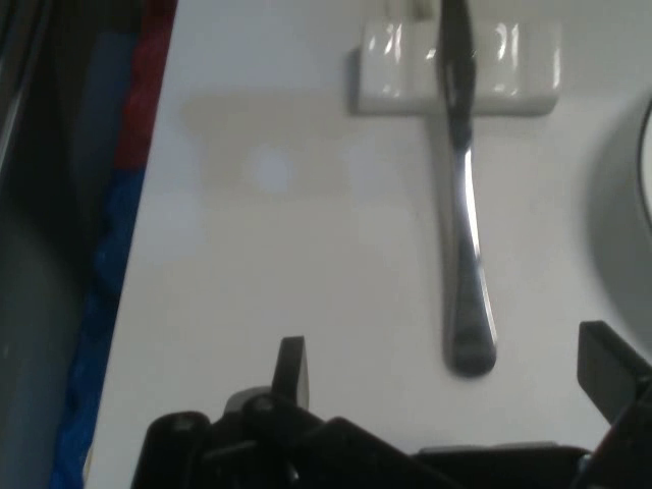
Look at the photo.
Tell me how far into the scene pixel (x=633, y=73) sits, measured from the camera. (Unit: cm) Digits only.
33.0

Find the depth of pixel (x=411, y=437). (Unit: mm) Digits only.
274

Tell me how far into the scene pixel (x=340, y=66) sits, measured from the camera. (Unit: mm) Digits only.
345

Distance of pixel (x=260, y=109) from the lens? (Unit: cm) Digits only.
34.0

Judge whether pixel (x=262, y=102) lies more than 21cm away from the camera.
yes

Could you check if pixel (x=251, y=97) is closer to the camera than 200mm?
no

